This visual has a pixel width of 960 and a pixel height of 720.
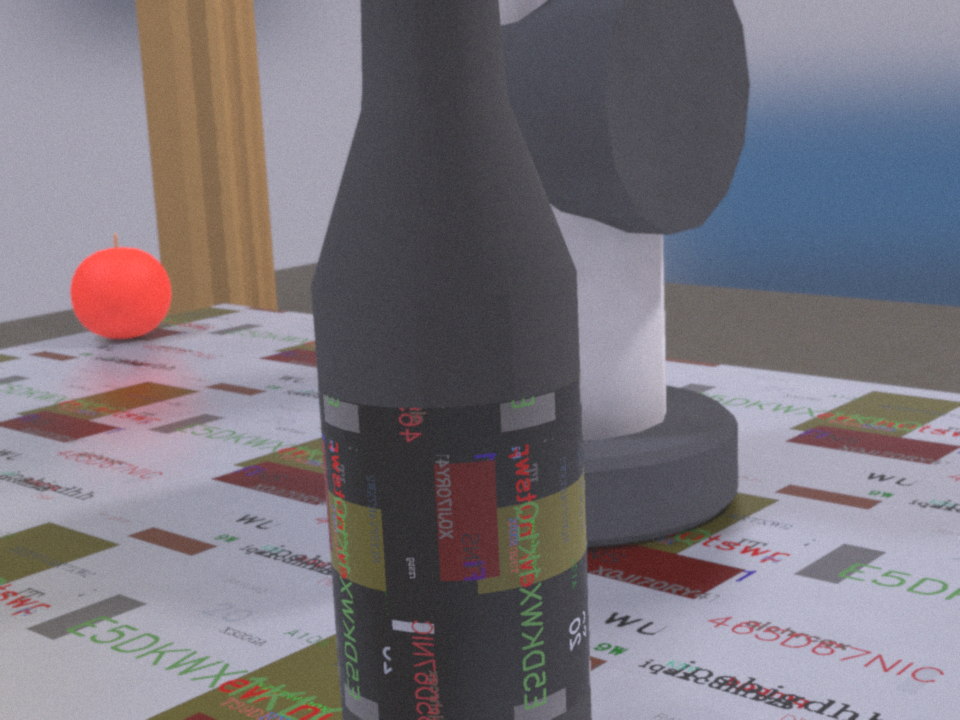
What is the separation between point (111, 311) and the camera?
3.225ft

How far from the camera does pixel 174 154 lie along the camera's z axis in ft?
13.53

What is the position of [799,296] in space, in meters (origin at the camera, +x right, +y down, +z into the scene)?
(1.223, -0.243, 5.496)

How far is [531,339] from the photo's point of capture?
0.997 feet

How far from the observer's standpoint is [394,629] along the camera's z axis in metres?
0.31

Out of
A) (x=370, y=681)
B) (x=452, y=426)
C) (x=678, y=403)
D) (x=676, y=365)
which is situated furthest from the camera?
(x=676, y=365)

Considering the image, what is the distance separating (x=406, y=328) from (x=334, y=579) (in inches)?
2.68

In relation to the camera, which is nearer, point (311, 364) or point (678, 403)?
point (678, 403)

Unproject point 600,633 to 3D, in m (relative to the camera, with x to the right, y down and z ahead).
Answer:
(0.039, 0.089, 0.468)

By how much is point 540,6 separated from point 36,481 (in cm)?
33.0

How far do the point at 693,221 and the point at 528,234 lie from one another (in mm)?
266

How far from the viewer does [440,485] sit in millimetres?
304

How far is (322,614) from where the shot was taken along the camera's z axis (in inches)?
19.51

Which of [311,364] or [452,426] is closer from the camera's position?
[452,426]

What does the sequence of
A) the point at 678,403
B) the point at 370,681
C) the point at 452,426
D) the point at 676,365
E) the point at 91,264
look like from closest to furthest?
the point at 452,426 < the point at 370,681 < the point at 678,403 < the point at 676,365 < the point at 91,264

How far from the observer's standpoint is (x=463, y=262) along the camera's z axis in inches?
11.69

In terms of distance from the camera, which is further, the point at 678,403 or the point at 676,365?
the point at 676,365

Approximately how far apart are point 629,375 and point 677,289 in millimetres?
5271

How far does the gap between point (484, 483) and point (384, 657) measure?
0.05 metres

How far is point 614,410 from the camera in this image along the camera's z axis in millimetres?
568

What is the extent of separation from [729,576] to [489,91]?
261mm

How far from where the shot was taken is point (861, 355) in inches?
175.04

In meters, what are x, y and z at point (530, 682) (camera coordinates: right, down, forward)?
(0.011, 0.071, 0.318)
